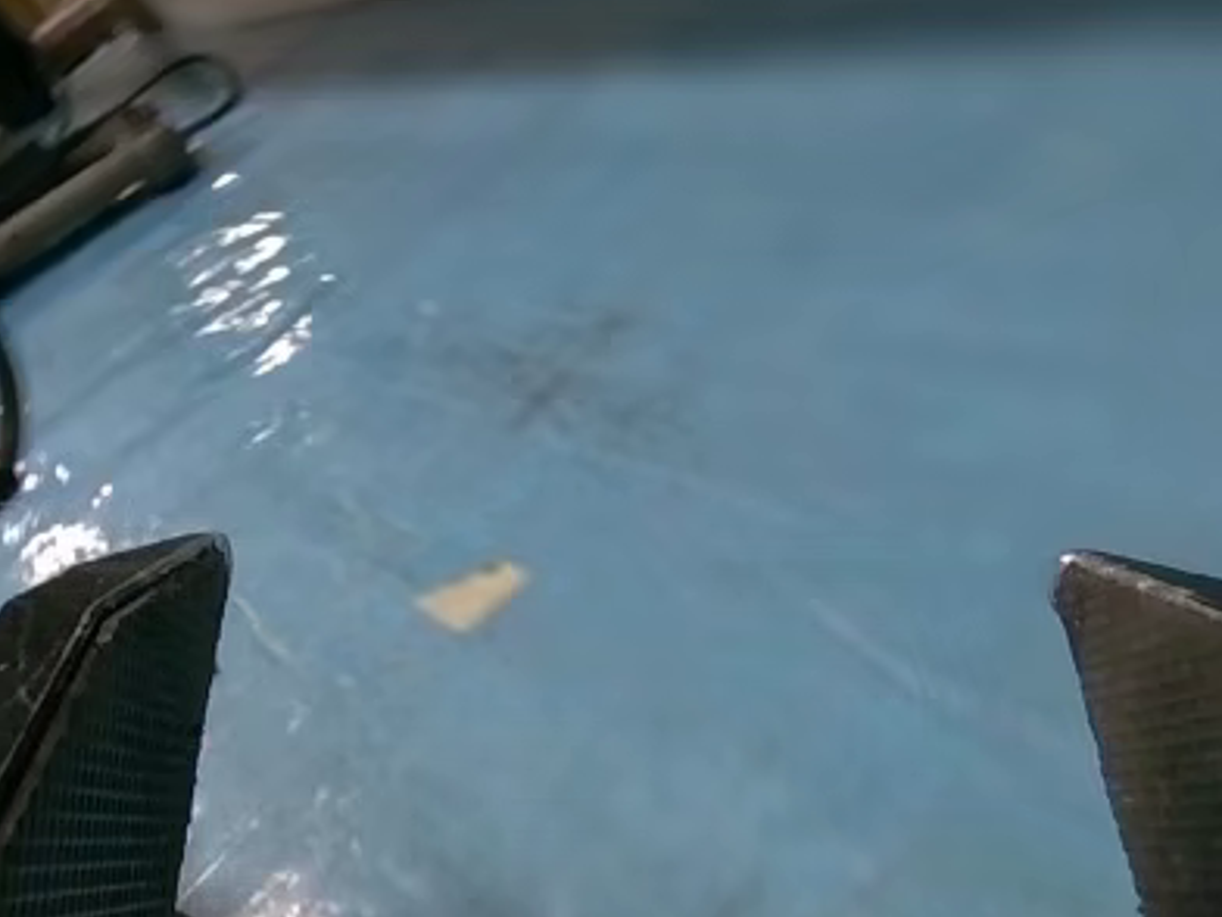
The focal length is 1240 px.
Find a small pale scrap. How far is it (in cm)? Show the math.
Location: (475, 594)
Edge pixels: (432, 619), (527, 571)
Span in pixels = √((527 - 432)² + (619 - 571)²) = 106 px
Actual span ≈ 3.0 cm
Distance = focal length · actual span / span in pixels = 1240 · 3.0 / 106 = 35.1 cm
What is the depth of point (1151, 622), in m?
0.090
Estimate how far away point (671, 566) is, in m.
0.311
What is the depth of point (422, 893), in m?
0.272
